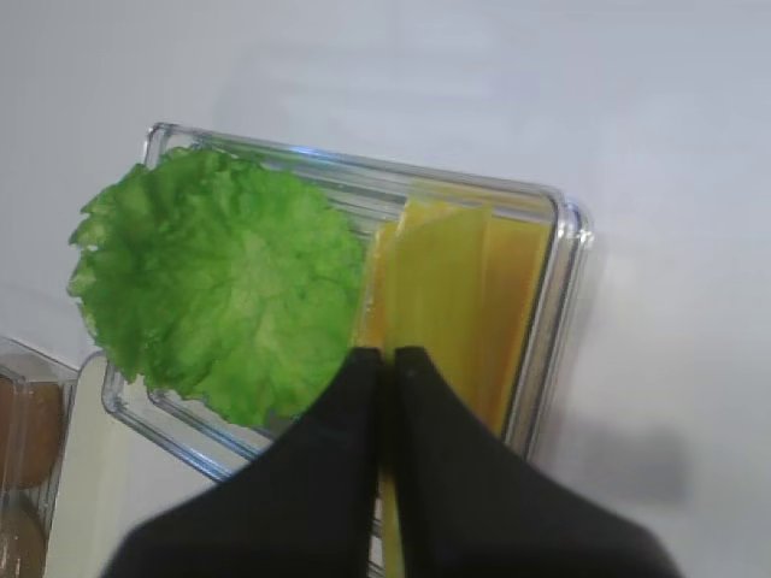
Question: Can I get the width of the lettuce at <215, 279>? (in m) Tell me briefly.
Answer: The lettuce at <215, 279> is approximately 0.123 m in width.

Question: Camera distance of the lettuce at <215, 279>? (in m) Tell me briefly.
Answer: The camera is separated from the lettuce at <215, 279> by 0.279 m.

